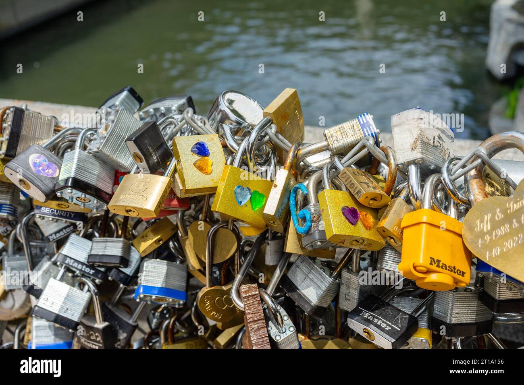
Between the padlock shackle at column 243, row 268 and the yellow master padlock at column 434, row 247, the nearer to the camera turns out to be the yellow master padlock.
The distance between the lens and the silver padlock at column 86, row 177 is 62.6 cm.
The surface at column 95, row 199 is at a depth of 64.8 cm.
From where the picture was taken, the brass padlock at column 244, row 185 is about 58.6 cm away.
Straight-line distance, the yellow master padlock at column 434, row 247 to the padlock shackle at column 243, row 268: 17.1 cm.
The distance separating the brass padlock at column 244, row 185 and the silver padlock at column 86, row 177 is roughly 13.7 cm.
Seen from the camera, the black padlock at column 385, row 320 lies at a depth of 58.2 cm.
